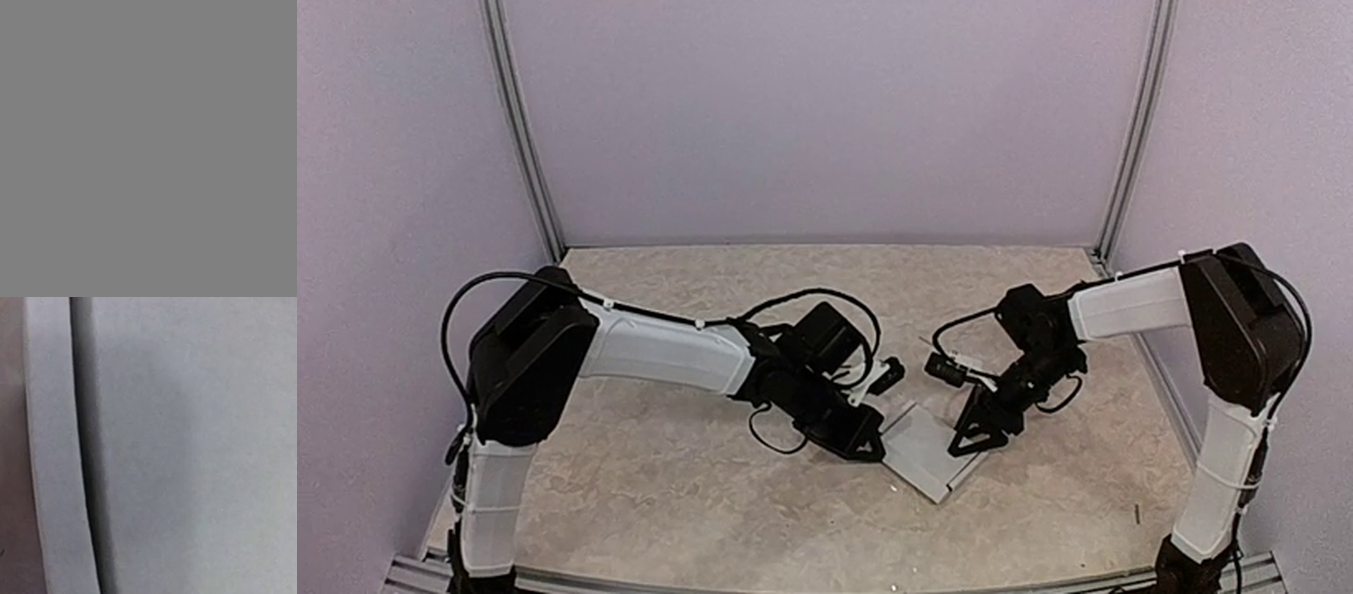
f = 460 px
3D dist the spot at pixel <21, 365> to the folded strip at <58, 446> ... 3 centimeters
the spot at pixel <49, 452> z distance from camera ... 7 centimeters
distance from the spot at pixel <218, 323> to the spot at pixel <79, 588> ... 6 centimeters
depth of the folded strip at <58, 446> ... 7 centimeters
the spot at pixel <79, 588> depth from viewpoint ... 7 centimeters
the spot at pixel <105, 536> depth from viewpoint ... 8 centimeters
the spot at pixel <105, 536> ↔ the spot at pixel <245, 512> distance ... 3 centimeters
3D distance between the spot at pixel <213, 508> and the spot at pixel <49, 452> ... 3 centimeters
